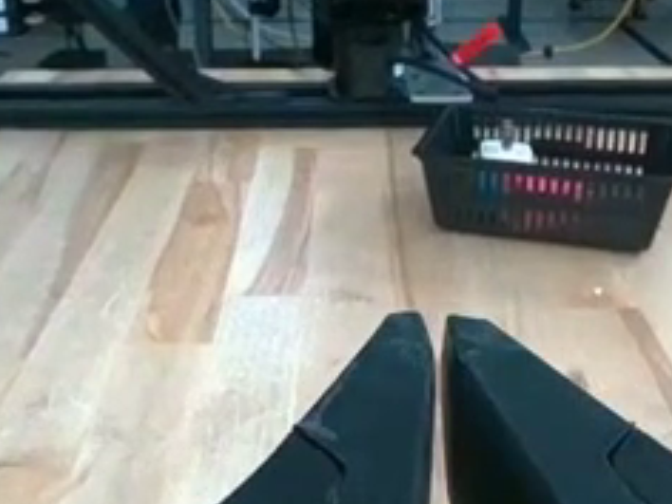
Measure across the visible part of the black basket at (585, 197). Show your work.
Physical size ≈ 13.9 cm
Edge pixels: (427, 166), (670, 188)
Apparent size = √((670 - 427)² + (188 - 166)²) = 244 px
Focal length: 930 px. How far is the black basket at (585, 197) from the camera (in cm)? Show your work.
Distance = focal length × physical size / apparent size = 930 × 13.9 / 244 = 53.0 cm
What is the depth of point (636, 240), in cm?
53.7
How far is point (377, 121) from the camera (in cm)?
75.0
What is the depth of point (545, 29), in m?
4.40
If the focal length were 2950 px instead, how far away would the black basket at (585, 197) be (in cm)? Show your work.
Distance = focal length × physical size / apparent size = 2950 × 13.9 / 244 = 168.1 cm
